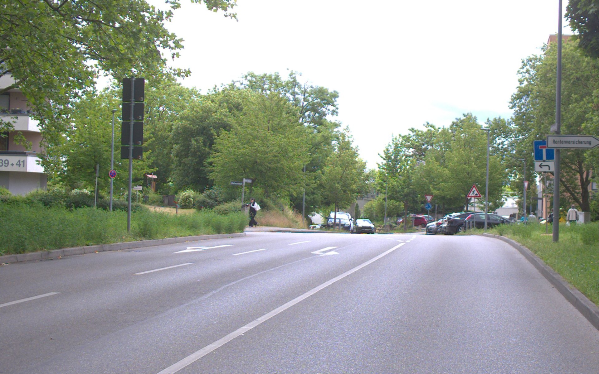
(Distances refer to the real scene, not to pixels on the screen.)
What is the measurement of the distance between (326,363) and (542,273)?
10.3 metres

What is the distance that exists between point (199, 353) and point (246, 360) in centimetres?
56

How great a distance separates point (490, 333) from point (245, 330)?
7.98 feet

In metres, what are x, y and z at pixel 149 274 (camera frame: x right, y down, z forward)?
(-2.29, 1.41, 16.53)

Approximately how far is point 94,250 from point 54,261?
8.60 feet

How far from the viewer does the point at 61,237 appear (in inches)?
820

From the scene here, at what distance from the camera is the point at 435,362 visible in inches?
357

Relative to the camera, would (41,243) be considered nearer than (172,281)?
No

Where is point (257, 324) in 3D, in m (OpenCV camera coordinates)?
(-0.41, 1.44, 10.93)

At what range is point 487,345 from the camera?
32.4ft

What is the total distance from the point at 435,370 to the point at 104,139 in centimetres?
5034

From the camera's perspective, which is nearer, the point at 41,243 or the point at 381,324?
the point at 381,324

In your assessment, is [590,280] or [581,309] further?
[590,280]

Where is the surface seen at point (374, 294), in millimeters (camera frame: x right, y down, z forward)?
(1019, 1466, 14155)

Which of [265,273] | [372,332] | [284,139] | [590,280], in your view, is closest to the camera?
[372,332]

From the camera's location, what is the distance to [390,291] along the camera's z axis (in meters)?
14.5

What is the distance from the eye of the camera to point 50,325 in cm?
1077

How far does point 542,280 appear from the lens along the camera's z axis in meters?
16.7

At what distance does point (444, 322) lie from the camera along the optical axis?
1143cm

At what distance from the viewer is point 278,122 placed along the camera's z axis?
74.1 metres

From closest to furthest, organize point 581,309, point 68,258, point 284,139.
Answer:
point 581,309
point 68,258
point 284,139

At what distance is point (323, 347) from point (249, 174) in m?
55.5

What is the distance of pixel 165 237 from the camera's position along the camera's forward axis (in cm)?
2675
